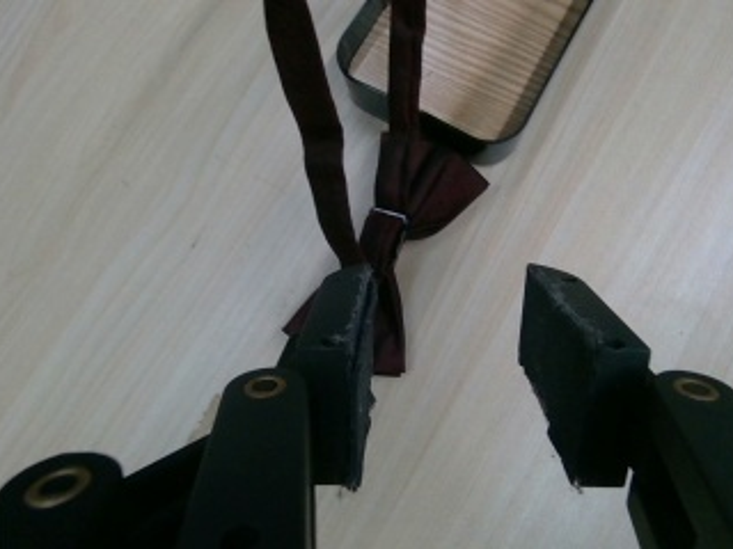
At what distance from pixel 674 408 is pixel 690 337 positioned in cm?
20.2

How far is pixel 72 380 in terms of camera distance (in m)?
0.26

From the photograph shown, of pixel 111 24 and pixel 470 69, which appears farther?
pixel 111 24

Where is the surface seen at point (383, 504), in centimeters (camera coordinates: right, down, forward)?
(0.8, 10.7, 23.0)

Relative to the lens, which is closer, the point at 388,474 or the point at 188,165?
the point at 388,474

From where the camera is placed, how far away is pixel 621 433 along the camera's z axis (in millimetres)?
73

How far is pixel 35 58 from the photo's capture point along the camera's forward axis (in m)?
0.29

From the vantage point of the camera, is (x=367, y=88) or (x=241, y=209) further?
(x=241, y=209)

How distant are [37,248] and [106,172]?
5.3 cm

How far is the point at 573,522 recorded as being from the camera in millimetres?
219

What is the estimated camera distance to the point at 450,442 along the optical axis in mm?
231

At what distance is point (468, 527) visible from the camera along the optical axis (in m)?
0.22

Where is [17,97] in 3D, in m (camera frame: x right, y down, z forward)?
(-0.194, -0.099, 0.289)

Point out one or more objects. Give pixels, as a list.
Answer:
- dark bow tie (406, 195)

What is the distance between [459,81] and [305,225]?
0.11 meters

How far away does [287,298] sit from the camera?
0.827 feet

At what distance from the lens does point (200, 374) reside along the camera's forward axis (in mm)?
251

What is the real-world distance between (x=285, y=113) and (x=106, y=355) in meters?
0.15
